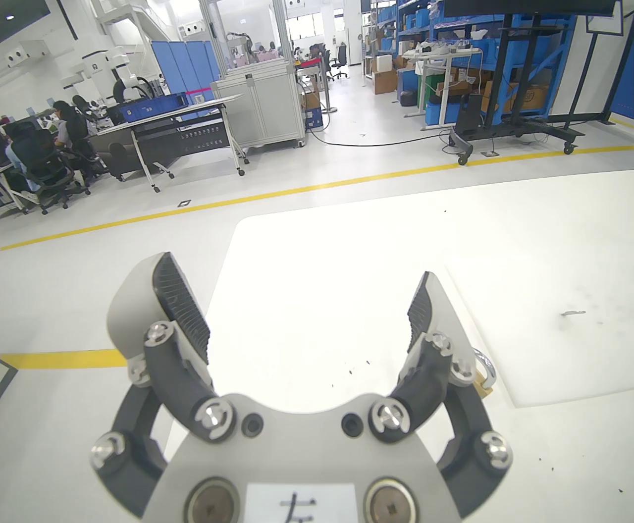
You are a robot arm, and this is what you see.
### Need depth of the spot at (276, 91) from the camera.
263 centimetres

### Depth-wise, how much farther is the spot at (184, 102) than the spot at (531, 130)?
37 centimetres

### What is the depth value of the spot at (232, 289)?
39 centimetres

